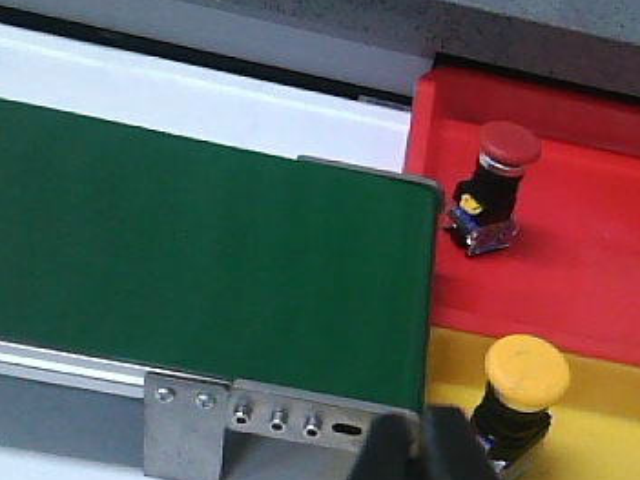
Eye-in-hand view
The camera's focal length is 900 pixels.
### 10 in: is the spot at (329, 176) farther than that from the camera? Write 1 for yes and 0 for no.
1

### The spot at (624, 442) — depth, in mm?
about 443 mm

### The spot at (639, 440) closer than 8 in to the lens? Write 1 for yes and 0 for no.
0

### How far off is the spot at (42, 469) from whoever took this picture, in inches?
about 15.8 in

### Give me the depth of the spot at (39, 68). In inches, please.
about 24.6 in

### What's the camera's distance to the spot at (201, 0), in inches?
about 24.1 in

